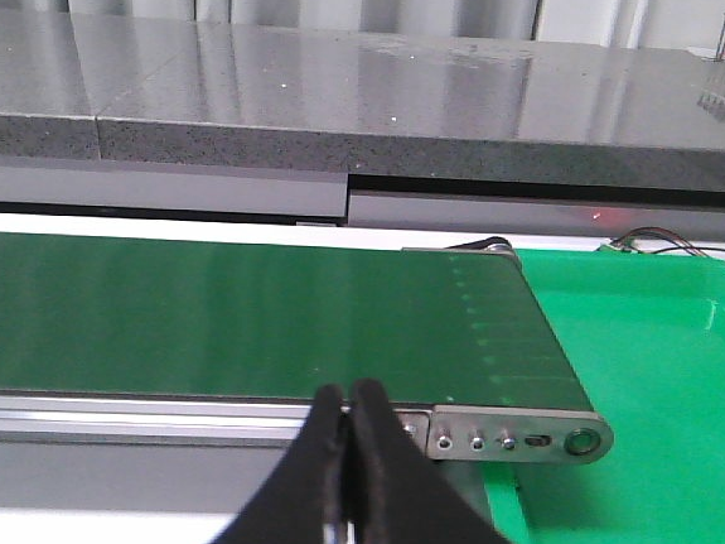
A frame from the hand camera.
Question: how far away is pixel [39, 504] from the camera in this shot
Tell me briefly.
Answer: 30.4 centimetres from the camera.

Question: Figure out whether pixel [492, 372] or pixel [317, 283] is nearer the camera. Tell me briefly.
Answer: Should be pixel [492, 372].

Question: How much further away from here is pixel [236, 154] than pixel [271, 312]? Tell me briefly.
Answer: 21.3 centimetres more distance.

Question: how far is it pixel [317, 283] to pixel [236, 154]
Tell me briefly.
Answer: Approximately 23.0 centimetres.

Question: What is the distance between pixel [271, 312] and pixel [492, 372], measured point to point? Tell me briefly.
Answer: 11.9 centimetres or so.

Question: How far are pixel [39, 504] and pixel [526, 255] from each other? Tell me briefly.
Answer: Around 37.2 centimetres, point to point.

Question: Work out how far pixel [526, 255] is from the camera's viewpoint. Answer in a sentence.
Answer: It's about 50.1 centimetres away.

Question: Looking at this photo, what's the depth of pixel [212, 116]? Tell me briefly.
Answer: Somewhere near 55.6 centimetres.

